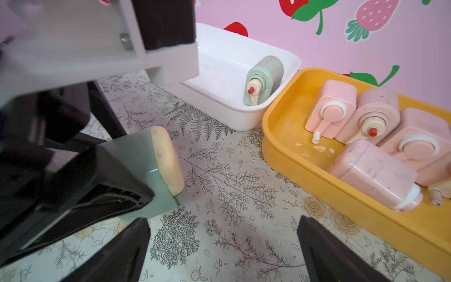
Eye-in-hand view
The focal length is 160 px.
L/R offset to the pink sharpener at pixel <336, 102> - 7 inches to the right.
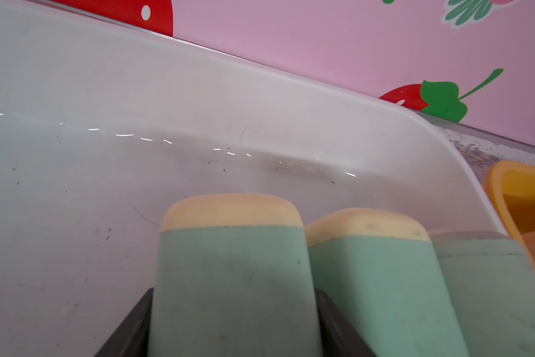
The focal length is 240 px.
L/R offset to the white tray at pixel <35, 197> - 5 inches to the left.
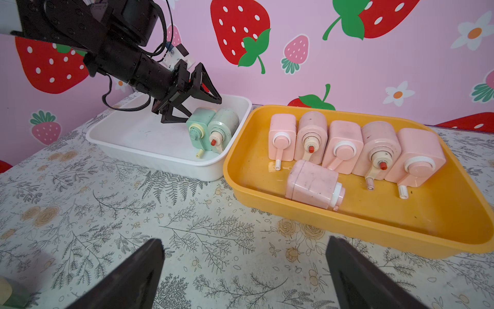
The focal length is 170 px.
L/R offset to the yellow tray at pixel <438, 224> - 12 inches to the right.
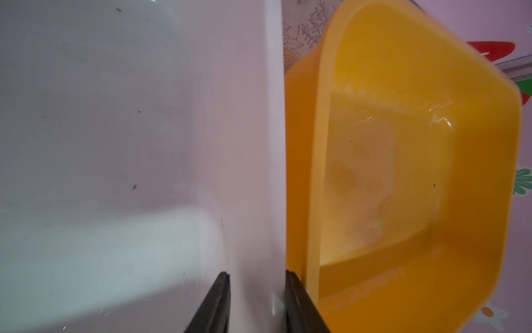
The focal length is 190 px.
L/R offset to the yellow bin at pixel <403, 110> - 7 inches to the right.
